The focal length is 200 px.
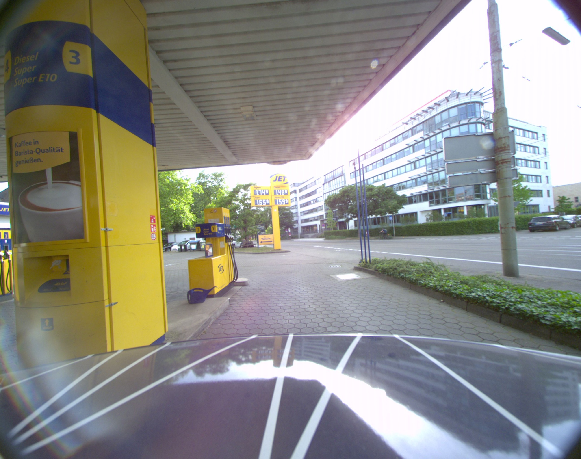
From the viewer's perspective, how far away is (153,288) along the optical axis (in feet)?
8.25

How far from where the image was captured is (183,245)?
88.9 ft

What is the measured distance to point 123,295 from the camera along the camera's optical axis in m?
2.17

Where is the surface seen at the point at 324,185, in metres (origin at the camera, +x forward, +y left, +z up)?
(64.09, -10.41, 14.44)

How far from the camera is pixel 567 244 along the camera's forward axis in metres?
12.5

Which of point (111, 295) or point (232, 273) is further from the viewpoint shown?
point (232, 273)

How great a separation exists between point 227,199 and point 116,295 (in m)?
24.3

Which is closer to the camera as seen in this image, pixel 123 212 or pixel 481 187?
pixel 123 212

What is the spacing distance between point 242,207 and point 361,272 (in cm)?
2110

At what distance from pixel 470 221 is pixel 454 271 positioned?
864 inches

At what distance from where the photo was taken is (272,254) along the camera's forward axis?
18643 millimetres

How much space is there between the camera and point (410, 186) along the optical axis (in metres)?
39.3

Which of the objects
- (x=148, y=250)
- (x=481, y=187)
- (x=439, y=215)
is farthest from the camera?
(x=439, y=215)

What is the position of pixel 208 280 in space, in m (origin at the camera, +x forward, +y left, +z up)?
(4.60, 1.87, -1.10)

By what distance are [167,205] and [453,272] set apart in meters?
38.4

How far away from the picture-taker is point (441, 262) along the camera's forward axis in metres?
10.2

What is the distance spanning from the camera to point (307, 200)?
253 feet

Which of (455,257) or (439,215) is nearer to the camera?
(455,257)

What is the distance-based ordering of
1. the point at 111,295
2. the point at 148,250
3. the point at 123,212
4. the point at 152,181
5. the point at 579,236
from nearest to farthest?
the point at 111,295, the point at 123,212, the point at 148,250, the point at 152,181, the point at 579,236

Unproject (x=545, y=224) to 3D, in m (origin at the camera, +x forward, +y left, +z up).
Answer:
(20.55, -25.51, 0.79)

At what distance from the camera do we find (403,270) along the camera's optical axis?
6.09m

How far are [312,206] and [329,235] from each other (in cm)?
3252

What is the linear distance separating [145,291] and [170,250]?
105 feet
